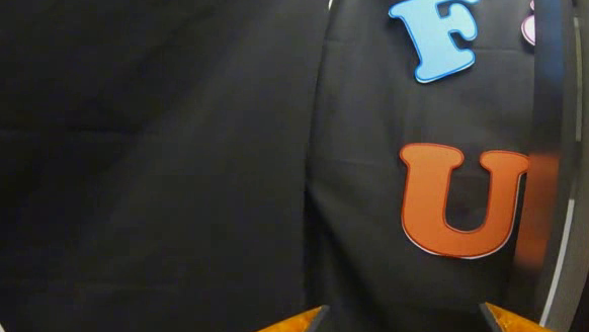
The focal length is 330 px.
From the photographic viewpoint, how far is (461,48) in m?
0.743

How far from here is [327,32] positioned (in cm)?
88.0

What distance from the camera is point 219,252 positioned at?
0.703m

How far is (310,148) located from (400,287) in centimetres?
48.2

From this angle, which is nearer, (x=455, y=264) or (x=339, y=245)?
(x=455, y=264)

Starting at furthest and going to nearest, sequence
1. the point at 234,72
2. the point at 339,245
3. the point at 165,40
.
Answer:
the point at 339,245 > the point at 234,72 > the point at 165,40

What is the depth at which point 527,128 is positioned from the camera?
0.631 m

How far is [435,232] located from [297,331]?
27.39 inches

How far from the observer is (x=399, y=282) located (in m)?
0.761

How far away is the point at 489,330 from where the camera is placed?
0.104 metres

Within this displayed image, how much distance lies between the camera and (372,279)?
79.7 centimetres

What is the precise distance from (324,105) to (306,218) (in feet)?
1.128

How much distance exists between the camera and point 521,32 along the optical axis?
64.0 centimetres

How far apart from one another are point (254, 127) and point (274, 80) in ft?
0.449

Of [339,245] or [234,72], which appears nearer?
[234,72]

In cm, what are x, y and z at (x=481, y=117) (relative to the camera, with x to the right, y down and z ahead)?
(46.0, -14.4, 70.4)

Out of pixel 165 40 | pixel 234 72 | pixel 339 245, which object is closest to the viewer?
pixel 165 40

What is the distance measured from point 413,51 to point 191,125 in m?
0.620

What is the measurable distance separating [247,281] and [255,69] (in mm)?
559

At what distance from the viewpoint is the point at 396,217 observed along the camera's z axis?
30.51 inches

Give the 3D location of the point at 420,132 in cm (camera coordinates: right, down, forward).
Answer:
(32.1, -10.2, 78.2)

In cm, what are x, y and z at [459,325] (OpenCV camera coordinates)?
(39.2, 48.5, 66.8)

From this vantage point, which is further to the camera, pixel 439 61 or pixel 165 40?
pixel 439 61
